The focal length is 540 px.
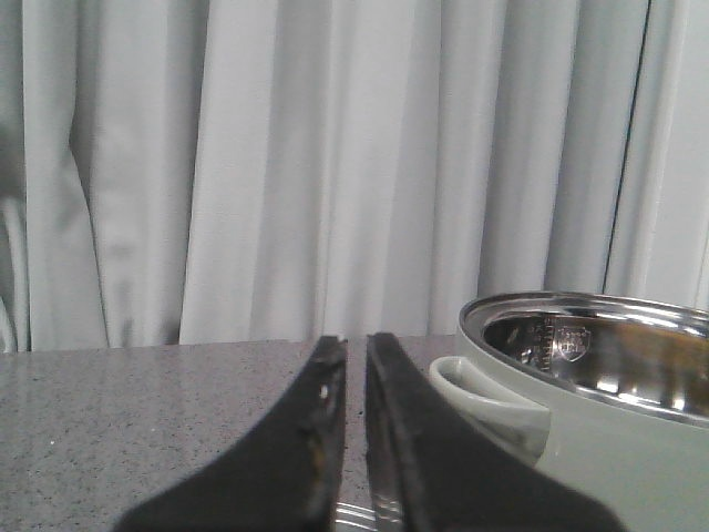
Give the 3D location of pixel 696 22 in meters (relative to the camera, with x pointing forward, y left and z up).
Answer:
(0.826, -0.512, 0.332)

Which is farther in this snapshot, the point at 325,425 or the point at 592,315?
the point at 592,315

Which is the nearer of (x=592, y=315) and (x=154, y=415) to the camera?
(x=592, y=315)

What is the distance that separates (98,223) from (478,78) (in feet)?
1.654

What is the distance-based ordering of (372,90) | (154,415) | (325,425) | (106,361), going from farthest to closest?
(372,90) > (106,361) > (154,415) > (325,425)

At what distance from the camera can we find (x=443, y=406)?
82mm

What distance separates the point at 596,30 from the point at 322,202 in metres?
0.480

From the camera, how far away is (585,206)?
840mm

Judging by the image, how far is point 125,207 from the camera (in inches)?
24.60

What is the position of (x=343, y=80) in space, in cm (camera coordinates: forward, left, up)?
(67.3, 1.4, 20.1)

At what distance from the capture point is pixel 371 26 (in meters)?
0.655

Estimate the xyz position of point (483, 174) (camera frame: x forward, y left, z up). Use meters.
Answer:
(0.745, -0.175, 0.094)

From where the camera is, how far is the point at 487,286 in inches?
32.70

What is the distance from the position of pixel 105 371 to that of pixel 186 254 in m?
0.156

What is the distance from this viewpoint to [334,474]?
0.066 meters

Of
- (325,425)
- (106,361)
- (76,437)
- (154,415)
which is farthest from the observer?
(106,361)

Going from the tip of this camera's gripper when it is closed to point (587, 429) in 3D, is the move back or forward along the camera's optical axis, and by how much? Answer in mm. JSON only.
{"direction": "forward", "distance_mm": 145}

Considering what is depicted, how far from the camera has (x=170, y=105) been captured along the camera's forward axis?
0.604m

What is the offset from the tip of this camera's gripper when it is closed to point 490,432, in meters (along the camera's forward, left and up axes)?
(0.160, -0.068, -0.062)

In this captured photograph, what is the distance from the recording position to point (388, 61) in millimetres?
664

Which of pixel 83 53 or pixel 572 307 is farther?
pixel 83 53

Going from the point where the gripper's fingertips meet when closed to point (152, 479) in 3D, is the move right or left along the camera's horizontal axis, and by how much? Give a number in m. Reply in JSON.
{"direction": "left", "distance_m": 0.145}

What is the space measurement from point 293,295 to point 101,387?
0.245 m

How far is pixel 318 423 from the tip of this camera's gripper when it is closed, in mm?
41

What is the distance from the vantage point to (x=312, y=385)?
88mm

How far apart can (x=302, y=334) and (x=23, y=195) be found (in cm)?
35.4

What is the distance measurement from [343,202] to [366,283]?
0.111m
